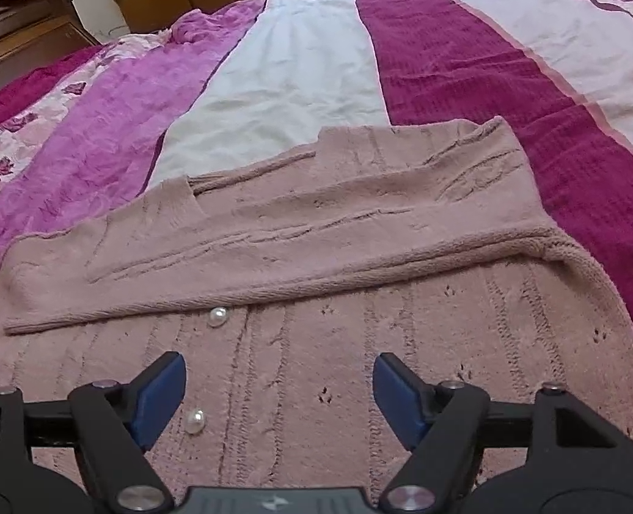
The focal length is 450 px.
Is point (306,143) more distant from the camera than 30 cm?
Yep
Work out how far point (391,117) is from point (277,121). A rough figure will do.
13 cm
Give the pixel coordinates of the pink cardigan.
(310,360)
